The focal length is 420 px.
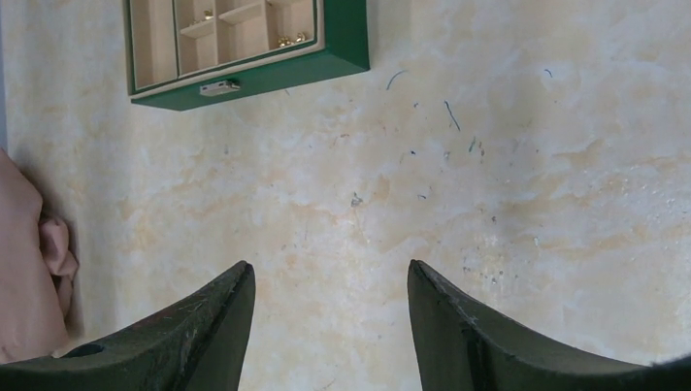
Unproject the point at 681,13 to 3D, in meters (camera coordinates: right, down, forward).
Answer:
(0.187, -0.101, 0.236)

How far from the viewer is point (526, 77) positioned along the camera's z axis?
27.8 centimetres

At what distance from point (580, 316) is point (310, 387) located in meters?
0.237

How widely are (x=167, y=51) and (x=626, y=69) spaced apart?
36.4cm

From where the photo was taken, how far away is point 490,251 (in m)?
0.292

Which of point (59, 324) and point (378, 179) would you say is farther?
point (59, 324)

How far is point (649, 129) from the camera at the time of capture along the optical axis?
0.802ft

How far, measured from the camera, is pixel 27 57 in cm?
62.5

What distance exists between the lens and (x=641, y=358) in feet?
0.814

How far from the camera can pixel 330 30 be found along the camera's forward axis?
29.1 cm

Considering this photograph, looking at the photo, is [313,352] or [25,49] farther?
[25,49]

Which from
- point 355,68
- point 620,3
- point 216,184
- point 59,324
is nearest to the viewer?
point 620,3

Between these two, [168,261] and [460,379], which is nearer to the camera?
[460,379]

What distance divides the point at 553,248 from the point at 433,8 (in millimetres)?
188

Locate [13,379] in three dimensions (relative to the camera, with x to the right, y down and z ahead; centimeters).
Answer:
(-3.3, 1.8, 4.1)

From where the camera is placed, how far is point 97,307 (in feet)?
1.825

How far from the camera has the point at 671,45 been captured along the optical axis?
0.783 feet

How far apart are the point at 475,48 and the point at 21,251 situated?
1.975ft

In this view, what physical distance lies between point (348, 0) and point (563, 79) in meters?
0.159

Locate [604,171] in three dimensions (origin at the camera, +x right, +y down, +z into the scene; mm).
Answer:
(158, -15, 257)

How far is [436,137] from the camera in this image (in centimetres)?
31.0

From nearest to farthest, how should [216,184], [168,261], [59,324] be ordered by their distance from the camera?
[216,184], [168,261], [59,324]

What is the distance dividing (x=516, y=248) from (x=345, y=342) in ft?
0.540
